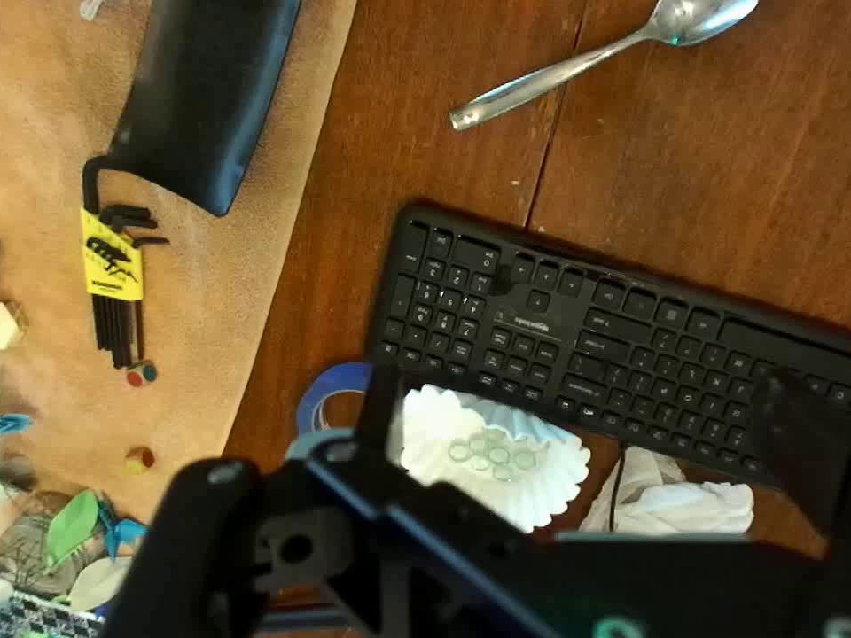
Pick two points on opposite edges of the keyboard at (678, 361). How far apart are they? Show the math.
Actual span ≈ 13.5 cm
Opposite edges: (653, 449), (701, 288)
Span in pixels = √((701 - 653)² + (449 - 288)²) = 168 px
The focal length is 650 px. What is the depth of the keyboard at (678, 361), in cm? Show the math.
Depth = focal length × actual span / span in pixels = 650 × 13.5 / 168 = 52.2 cm
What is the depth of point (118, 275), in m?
0.559
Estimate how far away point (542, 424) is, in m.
0.525
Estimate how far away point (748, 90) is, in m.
0.426
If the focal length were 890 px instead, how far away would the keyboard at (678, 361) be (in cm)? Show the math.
Depth = focal length × actual span / span in pixels = 890 × 13.5 / 168 = 71.5 cm
